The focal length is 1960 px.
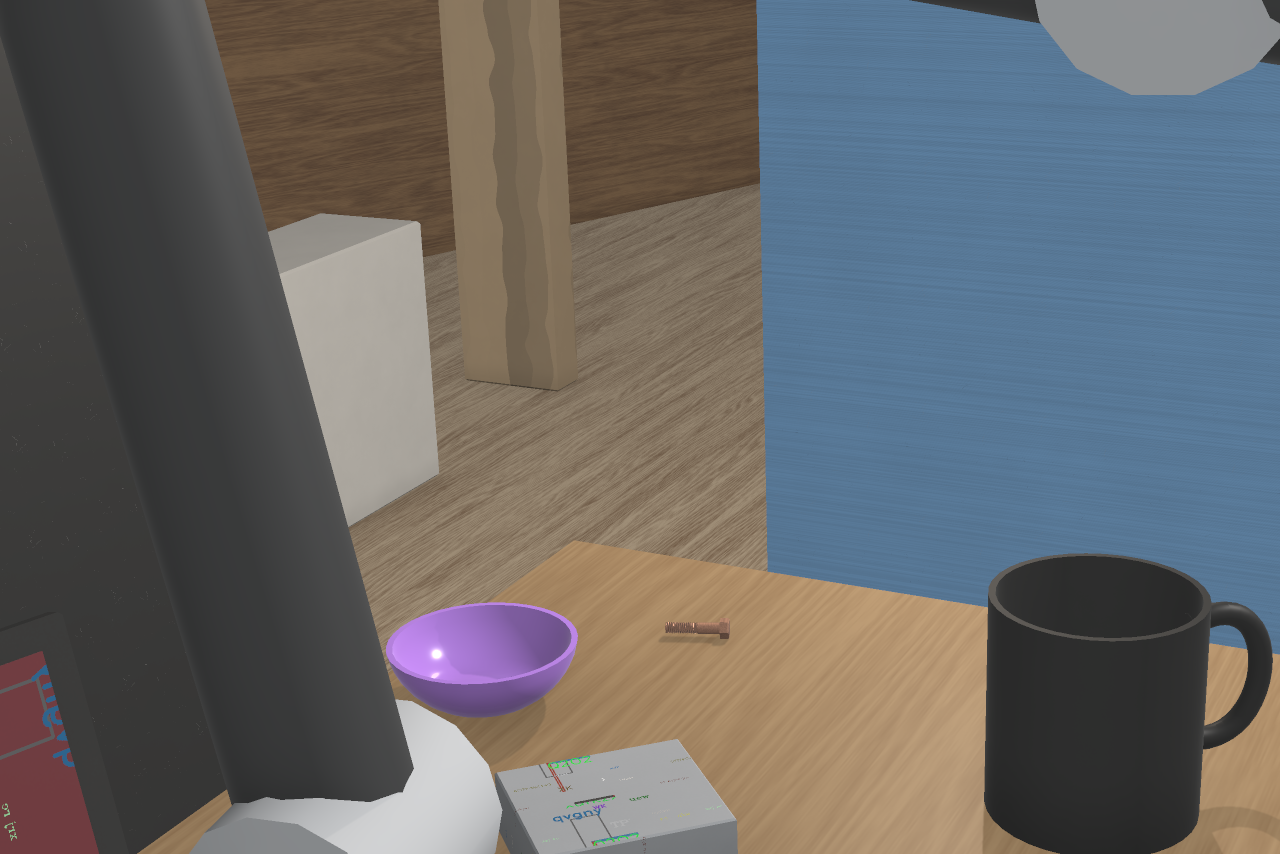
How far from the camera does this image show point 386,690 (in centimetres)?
61.4

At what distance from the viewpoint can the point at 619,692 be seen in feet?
3.090

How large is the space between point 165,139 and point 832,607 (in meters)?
0.560

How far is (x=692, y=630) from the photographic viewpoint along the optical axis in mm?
995

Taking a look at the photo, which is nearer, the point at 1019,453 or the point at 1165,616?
the point at 1165,616

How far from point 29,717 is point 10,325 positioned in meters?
0.590

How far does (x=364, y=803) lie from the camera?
60.2cm

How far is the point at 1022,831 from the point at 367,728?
1.042 ft

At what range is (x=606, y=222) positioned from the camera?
4.867 m

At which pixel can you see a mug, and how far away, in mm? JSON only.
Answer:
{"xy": [1105, 703], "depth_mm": 763}

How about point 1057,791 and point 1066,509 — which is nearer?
point 1057,791

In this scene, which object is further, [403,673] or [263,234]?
[403,673]

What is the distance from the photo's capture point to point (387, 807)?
60.5 cm

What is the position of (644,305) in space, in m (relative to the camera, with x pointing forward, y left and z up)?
(4.110, -0.009, 0.254)

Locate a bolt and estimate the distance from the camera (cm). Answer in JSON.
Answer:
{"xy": [701, 628], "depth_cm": 99.4}

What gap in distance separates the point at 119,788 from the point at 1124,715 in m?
0.705

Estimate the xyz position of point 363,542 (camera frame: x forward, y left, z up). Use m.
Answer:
(2.906, 0.410, -0.171)

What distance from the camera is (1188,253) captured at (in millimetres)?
1212

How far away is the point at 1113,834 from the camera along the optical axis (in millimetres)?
781
